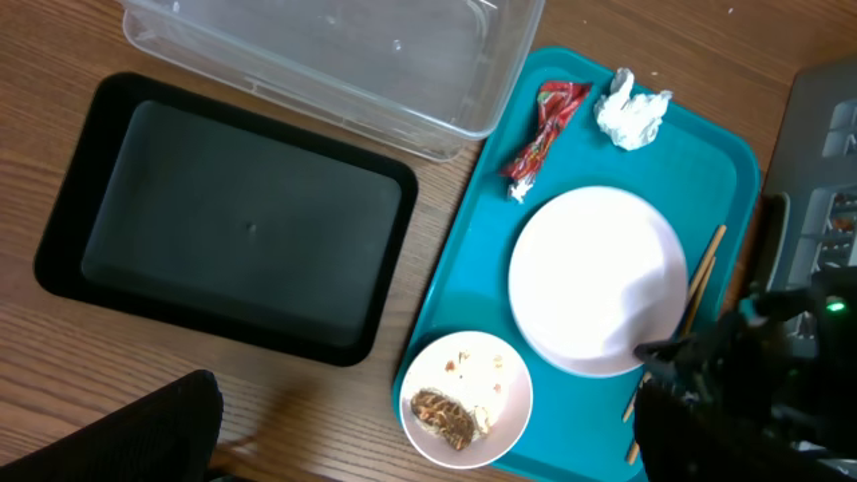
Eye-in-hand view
> Gripper's leading side when heading for the white tissue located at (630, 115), camera view: left or right?
Right.
> From the wrist camera's view, on which side of the gripper, right or left, could another object sit while sharing the white tissue's side?
Right.
